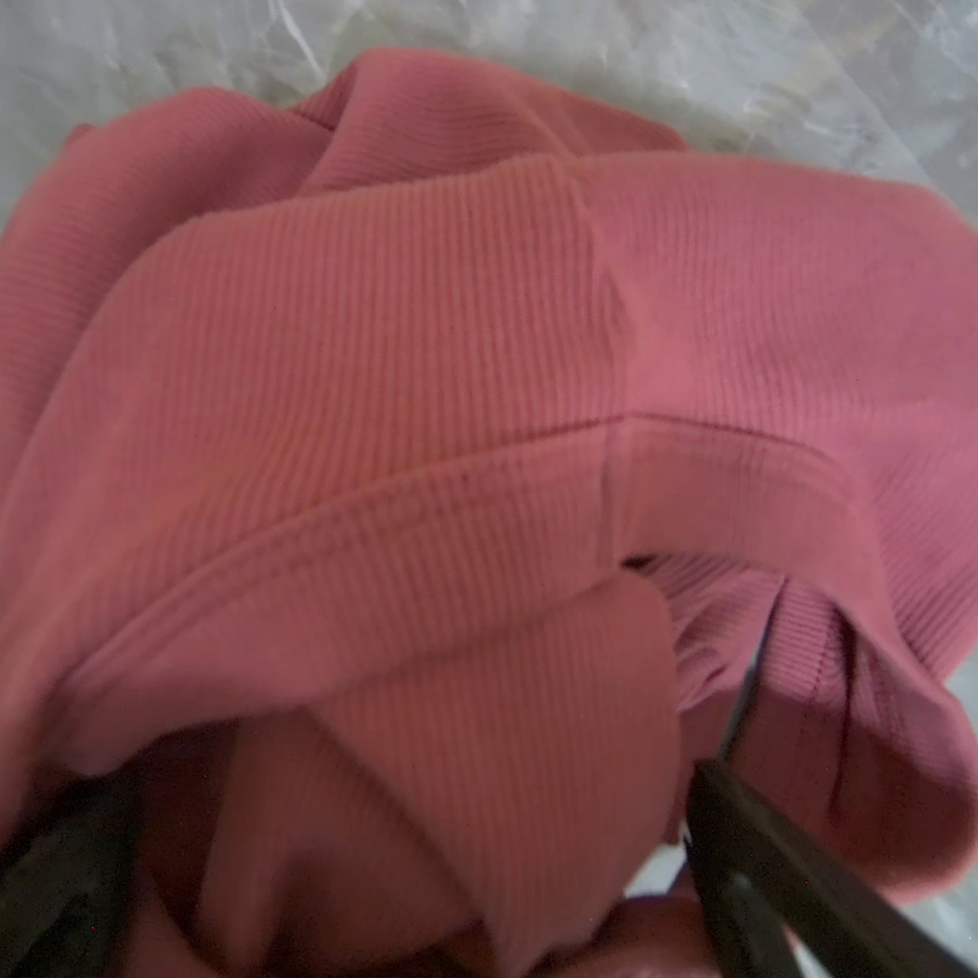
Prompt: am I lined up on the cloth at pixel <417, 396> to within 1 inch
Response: no

